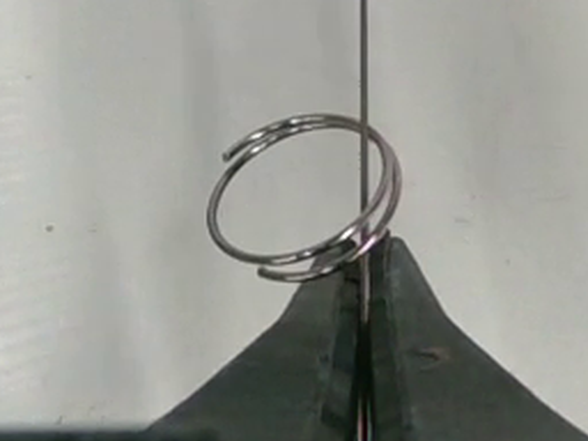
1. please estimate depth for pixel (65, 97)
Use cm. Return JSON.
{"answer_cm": 33.7}
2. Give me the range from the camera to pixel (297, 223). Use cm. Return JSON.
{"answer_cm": 35.6}
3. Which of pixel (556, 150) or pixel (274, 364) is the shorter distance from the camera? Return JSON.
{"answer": "pixel (274, 364)"}
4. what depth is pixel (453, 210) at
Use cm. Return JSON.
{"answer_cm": 37.7}
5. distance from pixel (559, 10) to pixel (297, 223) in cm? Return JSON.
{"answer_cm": 15.5}
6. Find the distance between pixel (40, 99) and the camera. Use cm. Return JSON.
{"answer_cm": 33.4}
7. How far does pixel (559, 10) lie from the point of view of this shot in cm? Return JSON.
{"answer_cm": 41.2}
